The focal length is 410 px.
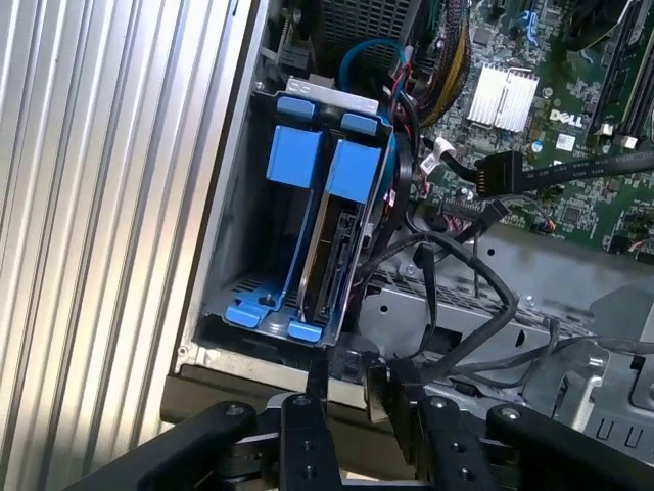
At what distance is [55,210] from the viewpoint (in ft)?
1.16

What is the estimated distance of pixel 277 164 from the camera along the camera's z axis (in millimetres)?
191

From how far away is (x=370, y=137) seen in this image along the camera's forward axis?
0.19 m

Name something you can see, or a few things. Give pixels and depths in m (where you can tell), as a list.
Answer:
- loose black cables (491,277)
- disk (331,248): 0.201 m

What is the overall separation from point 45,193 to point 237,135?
0.27 meters

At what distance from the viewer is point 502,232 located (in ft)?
1.11

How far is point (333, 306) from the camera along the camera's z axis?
20.5 cm

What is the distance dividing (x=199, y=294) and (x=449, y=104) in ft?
0.62

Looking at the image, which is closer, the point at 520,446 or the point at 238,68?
the point at 520,446

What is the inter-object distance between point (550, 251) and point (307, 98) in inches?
10.10

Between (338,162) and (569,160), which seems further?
(569,160)

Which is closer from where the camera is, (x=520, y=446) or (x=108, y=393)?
(x=520, y=446)

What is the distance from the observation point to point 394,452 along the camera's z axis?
0.19 metres

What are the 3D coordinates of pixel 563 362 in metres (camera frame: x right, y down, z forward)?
(0.130, 0.062, 0.221)

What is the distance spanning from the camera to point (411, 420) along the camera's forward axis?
0.11 m

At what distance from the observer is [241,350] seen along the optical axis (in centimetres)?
19.3

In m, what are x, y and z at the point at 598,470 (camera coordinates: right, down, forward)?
(0.058, 0.047, 0.086)

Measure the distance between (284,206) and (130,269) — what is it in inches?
5.98
